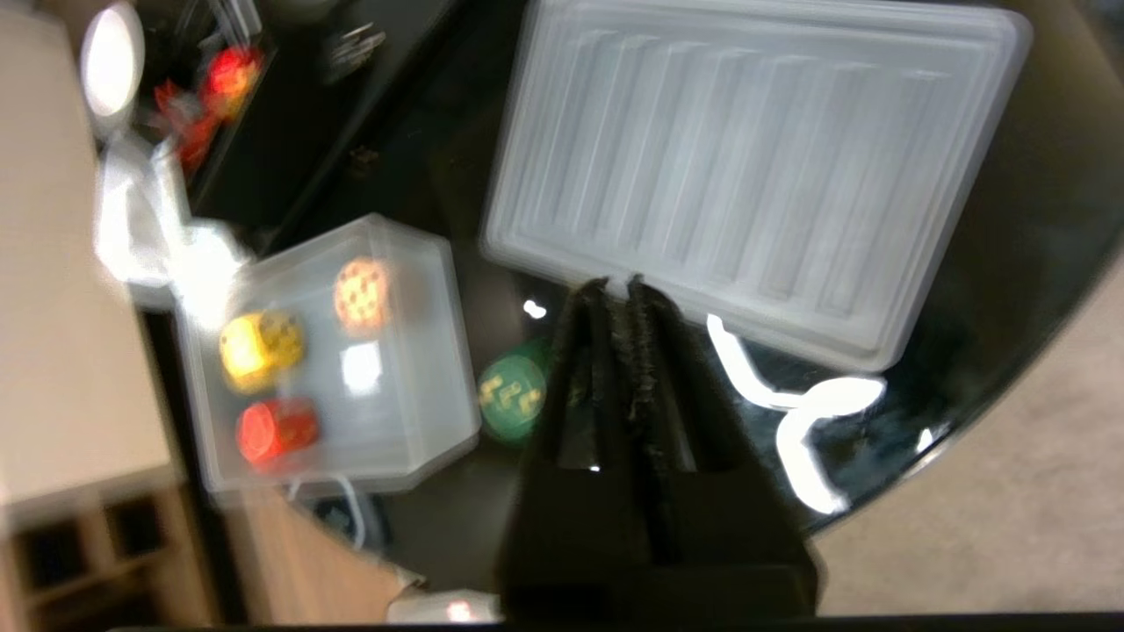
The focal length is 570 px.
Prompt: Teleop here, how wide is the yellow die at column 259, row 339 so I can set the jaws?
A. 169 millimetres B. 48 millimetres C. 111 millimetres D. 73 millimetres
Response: D. 73 millimetres

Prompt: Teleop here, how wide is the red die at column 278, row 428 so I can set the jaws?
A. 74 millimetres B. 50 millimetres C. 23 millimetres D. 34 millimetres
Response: B. 50 millimetres

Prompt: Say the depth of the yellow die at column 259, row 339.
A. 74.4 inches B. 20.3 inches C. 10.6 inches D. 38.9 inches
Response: B. 20.3 inches

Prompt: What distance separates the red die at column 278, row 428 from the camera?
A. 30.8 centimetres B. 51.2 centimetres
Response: B. 51.2 centimetres

